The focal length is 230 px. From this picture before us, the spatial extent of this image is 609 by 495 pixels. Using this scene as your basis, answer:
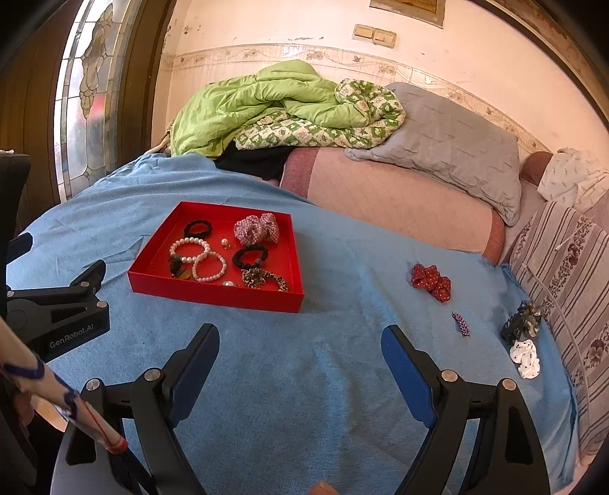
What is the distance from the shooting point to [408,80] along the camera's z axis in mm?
639

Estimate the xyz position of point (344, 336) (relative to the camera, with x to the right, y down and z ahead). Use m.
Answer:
(0.057, 0.096, 0.289)

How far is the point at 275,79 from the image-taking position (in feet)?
2.059

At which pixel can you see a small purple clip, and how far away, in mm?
[460, 324], 335 mm

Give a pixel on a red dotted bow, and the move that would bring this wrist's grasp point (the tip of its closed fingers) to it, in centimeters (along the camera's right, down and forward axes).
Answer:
[431, 282], offset (24.4, 0.1, 25.7)

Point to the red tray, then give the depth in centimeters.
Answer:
(213, 291), 27.4 centimeters

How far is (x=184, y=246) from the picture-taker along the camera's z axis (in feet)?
1.200

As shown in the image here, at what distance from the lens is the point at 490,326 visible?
13.62 inches

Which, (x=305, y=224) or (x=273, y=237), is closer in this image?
(x=273, y=237)

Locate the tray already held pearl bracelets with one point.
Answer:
[198,257]

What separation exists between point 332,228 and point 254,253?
0.232 m

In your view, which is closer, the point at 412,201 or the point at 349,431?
the point at 349,431

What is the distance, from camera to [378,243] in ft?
1.764

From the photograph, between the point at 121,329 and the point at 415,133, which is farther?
the point at 415,133

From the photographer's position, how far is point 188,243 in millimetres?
376

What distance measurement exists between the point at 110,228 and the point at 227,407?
16.29 inches

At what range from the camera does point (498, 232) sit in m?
0.592

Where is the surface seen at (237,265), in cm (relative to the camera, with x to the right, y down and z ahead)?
(-9.7, 0.5, 35.2)

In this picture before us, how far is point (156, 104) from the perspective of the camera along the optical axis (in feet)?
2.811

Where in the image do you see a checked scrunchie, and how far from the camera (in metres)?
[257, 229], 0.407 metres

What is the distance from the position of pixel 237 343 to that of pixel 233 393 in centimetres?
6.3

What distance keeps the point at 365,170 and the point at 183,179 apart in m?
0.529

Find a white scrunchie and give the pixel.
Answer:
(526, 358)
